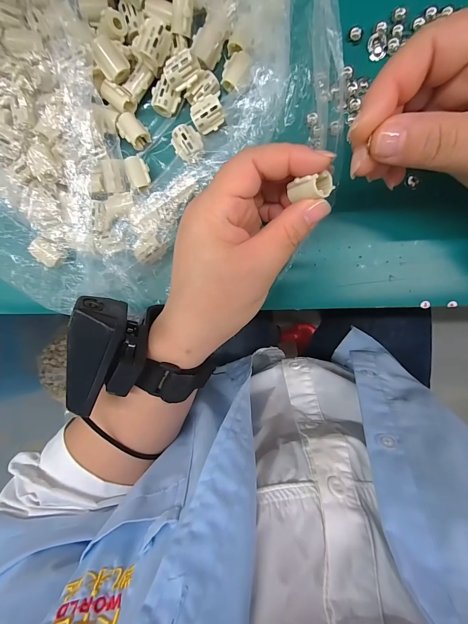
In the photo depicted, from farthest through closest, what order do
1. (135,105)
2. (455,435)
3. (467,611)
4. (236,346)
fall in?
(236,346) > (135,105) > (455,435) > (467,611)

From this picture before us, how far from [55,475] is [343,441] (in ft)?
0.708

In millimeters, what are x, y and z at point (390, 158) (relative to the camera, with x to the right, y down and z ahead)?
(73, -71, 135)

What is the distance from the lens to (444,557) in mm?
134

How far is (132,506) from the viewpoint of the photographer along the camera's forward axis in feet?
0.611

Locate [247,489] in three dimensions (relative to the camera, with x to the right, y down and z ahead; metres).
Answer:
(0.007, 0.100, 0.165)

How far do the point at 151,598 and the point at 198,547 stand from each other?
0.026 metres

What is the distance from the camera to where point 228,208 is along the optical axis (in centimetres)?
14.7

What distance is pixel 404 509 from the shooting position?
0.152 m

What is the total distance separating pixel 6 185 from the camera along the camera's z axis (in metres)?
0.186

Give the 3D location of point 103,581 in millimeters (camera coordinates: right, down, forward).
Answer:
(-69, 143, 154)

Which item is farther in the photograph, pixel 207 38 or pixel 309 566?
pixel 207 38

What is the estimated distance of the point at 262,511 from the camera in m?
0.159

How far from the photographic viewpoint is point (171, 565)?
0.445 feet

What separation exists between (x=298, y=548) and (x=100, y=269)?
20.6 cm

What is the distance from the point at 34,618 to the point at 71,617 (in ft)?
0.080

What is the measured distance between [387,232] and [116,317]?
0.189 m

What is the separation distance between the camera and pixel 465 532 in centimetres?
13.9

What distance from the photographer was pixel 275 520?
15.5 centimetres

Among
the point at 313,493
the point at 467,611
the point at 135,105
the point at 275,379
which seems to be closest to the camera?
the point at 467,611

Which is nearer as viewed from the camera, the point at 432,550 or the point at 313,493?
the point at 432,550

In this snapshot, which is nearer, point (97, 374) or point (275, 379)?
point (97, 374)

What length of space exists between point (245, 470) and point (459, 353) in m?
0.347
